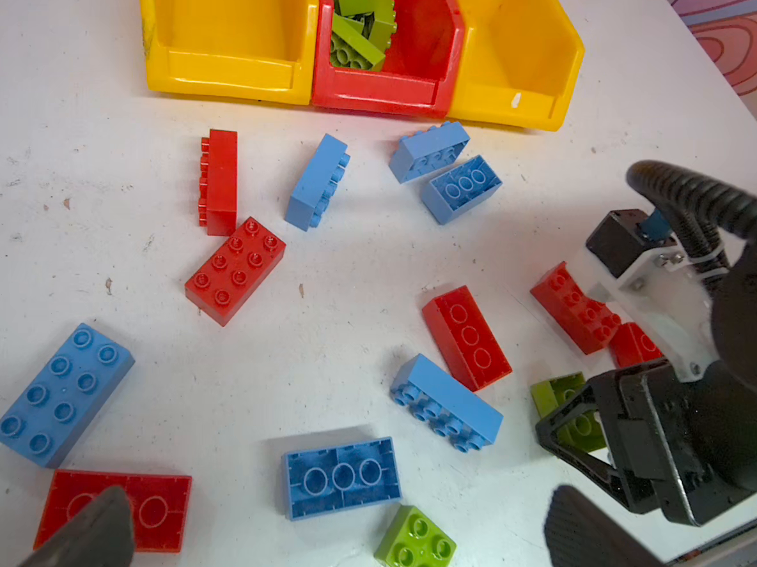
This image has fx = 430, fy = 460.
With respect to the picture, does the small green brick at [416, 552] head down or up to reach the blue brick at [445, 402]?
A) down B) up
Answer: B
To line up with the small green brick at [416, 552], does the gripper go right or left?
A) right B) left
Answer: A
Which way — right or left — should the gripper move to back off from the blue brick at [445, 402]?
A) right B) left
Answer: B
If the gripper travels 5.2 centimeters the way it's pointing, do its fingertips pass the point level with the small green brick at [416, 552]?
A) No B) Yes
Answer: A
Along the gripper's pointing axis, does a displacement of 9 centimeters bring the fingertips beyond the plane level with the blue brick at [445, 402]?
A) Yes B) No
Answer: B
